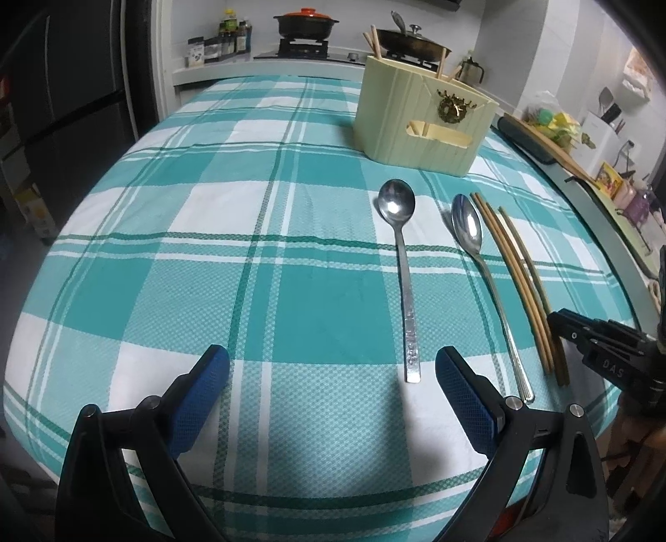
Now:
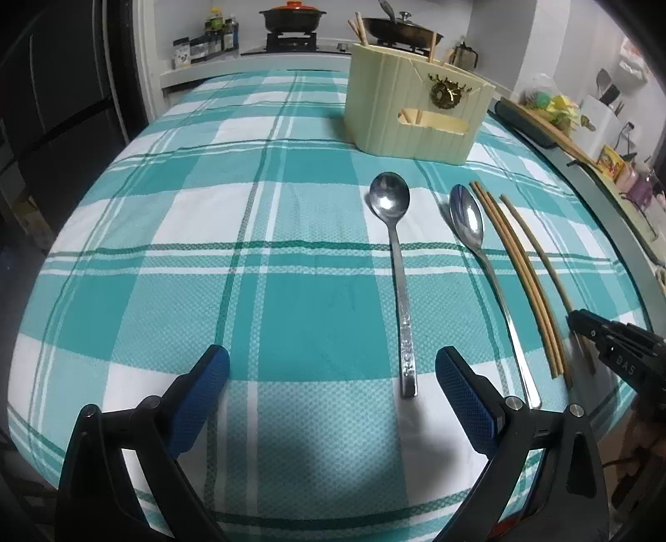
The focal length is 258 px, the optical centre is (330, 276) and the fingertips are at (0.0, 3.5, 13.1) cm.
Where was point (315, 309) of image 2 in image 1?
[327, 299]
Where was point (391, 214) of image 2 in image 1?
[398, 217]
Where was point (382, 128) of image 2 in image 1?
[391, 138]
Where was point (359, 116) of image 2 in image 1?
[368, 125]
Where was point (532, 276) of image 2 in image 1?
[526, 281]
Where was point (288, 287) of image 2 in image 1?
[302, 277]
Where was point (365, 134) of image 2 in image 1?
[374, 143]
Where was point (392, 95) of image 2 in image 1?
[402, 108]
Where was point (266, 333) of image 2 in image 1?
[281, 318]
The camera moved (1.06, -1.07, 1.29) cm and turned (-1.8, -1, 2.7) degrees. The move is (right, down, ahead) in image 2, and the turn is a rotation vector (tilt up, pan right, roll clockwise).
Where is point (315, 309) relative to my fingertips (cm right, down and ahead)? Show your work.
Match in image 1: (327, 299)
Lens distortion: small
Without the rotation = (327, 299) rotated by (1.8, 1, -2.7) degrees = (332, 291)
Parallax in y = 291 - 309 = -18 px
Pixels from centre = 291 - 276 = 15 px
Depth = (focal length · move down - pixels from centre · move ahead) / parallax = (258 · (-1.07) - 15 · 1.29) / (-18) = (-276.06 - 19.35) / (-18) = -295.41 / (-18) = 16.4 cm
Right of the camera = (x - centre x) · depth / focal length = (315 - 330) · 16.4 / 258 = -1.0 cm
Down from the camera = (y - centre y) · depth / focal length = (309 - 276) · 16.4 / 258 = 2.1 cm
Offset = (right, down, depth) - fingertips = (-1.0, 2.1, 16.4) - (0.0, 3.5, 13.1) = (-1.0, -1.4, 3.3) cm
Between the fingers? no
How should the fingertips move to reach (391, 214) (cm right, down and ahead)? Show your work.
Match in image 1: (398, 217)
Lens distortion: small
Without the rotation = (398, 217) rotated by (1.8, 1, -2.7) degrees = (400, 205)
Parallax in x = 400 - 391 = 9 px, too small to triangulate
Depth by eye ≈ 20.7 cm
Right of the camera ≈ 5.1 cm
Down from the camera ≈ -5.2 cm
Offset = (right, down, depth) - fingertips = (5.1, -5.2, 20.7) - (0.0, 3.5, 13.1) = (5.1, -8.7, 7.6) cm
Between the fingers? no
